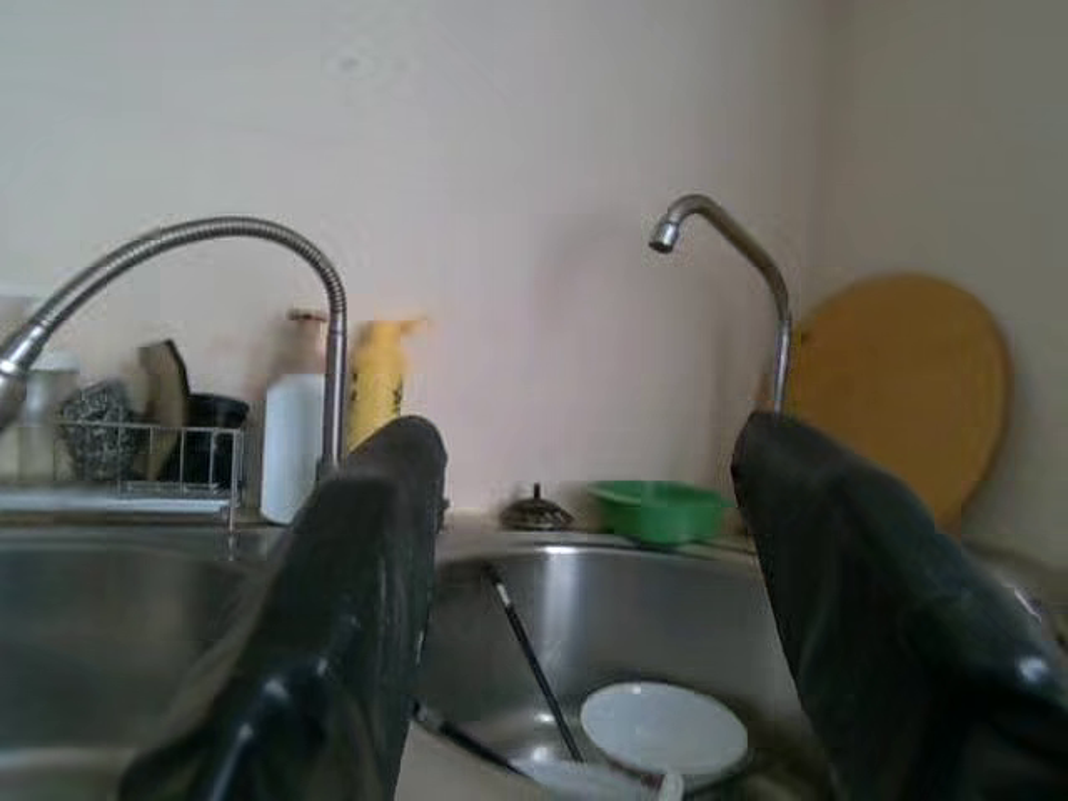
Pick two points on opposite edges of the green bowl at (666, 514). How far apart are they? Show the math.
True size ≈ 12.3 cm
Edge pixels: (599, 514), (725, 514)
Size in the image = 725 − 599 = 126 px
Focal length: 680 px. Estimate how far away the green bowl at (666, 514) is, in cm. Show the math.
Distance from the camera = focal length × true size ÷ size in the image = 680 × 12.3 ÷ 126 = 66.4 cm
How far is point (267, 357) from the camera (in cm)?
63.5
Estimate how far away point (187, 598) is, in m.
0.51
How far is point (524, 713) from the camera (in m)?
0.56
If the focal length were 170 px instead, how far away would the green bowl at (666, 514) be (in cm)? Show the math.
Distance from the camera = focal length × true size ÷ size in the image = 170 × 12.3 ÷ 126 = 16.6 cm
